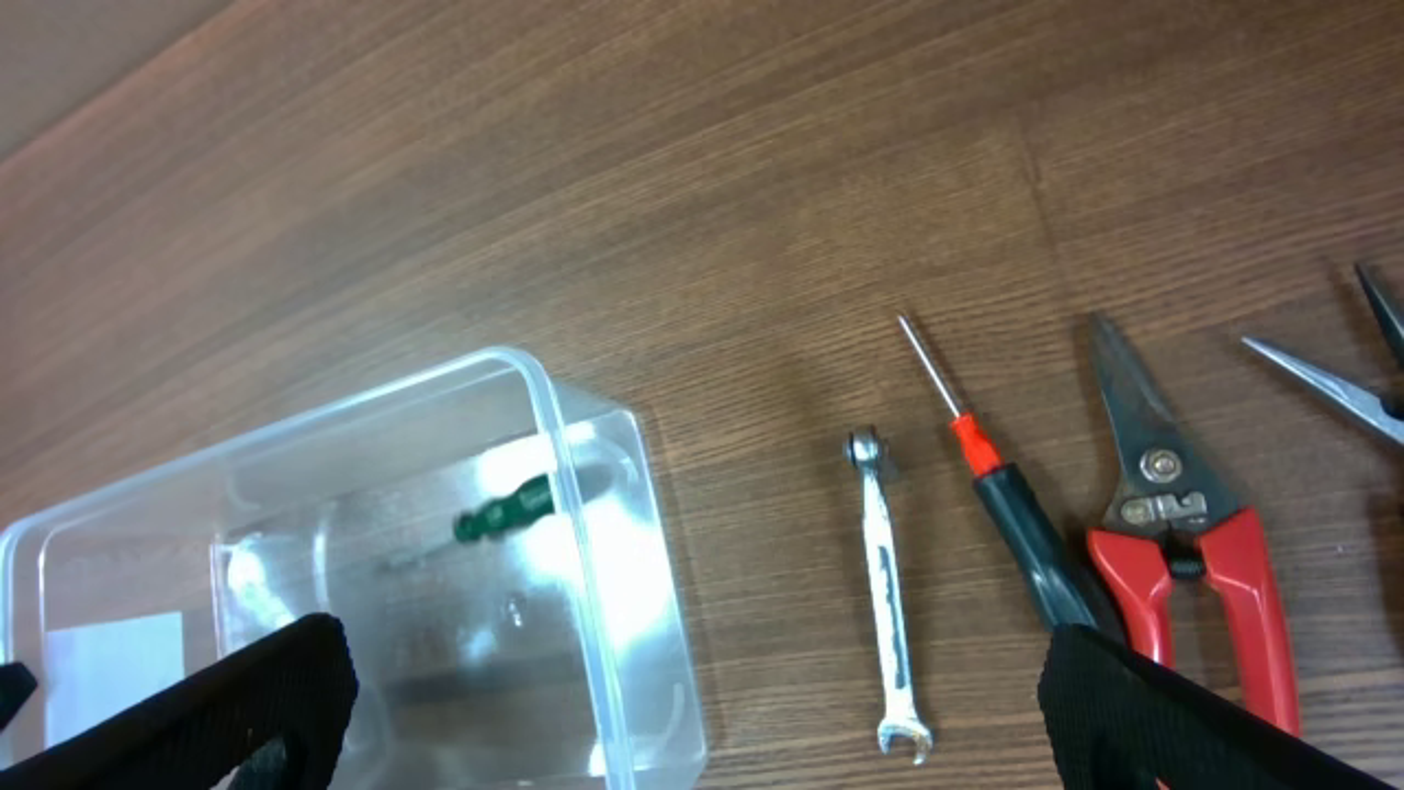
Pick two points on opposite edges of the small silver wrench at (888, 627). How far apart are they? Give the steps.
True span ~ 11.8 cm
Edges: (857, 431), (905, 735)
Span in the image = sqrt((905 - 857)**2 + (735 - 431)**2) = 308 px
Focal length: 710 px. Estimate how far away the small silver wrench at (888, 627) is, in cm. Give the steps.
Distance from the camera = focal length * true span / span in the image = 710 * 11.8 / 308 = 27.2 cm
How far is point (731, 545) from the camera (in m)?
0.308
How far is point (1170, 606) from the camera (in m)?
0.248
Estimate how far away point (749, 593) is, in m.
0.303
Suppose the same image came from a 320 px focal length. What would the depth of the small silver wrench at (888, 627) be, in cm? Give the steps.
Distance from the camera = focal length * true span / span in the image = 320 * 11.8 / 308 = 12.3 cm
